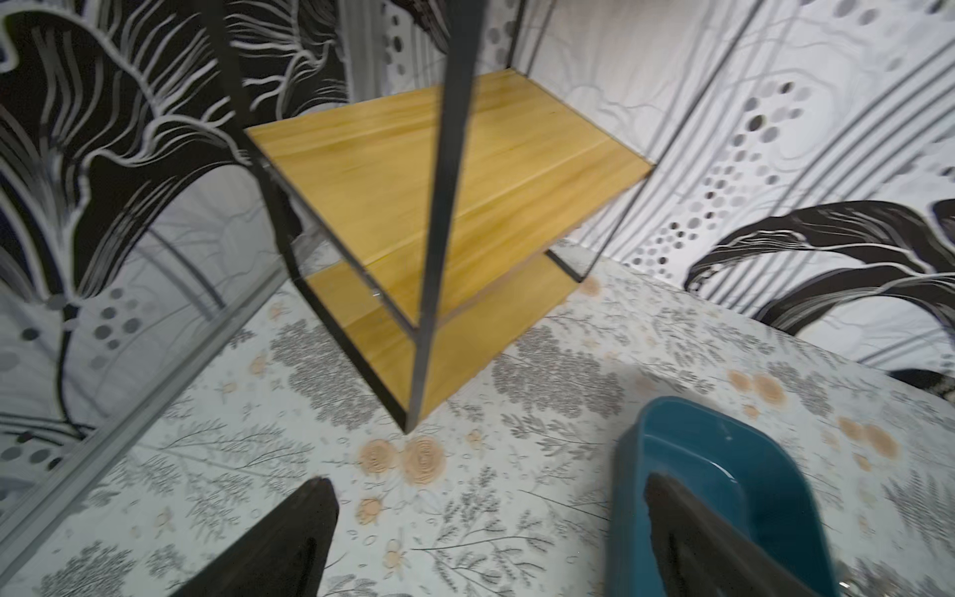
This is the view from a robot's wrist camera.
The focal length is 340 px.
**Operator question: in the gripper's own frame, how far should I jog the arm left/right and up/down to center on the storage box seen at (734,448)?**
24.2 centimeters to the right, 17.7 centimeters down

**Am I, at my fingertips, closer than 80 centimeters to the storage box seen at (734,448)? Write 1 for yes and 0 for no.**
1

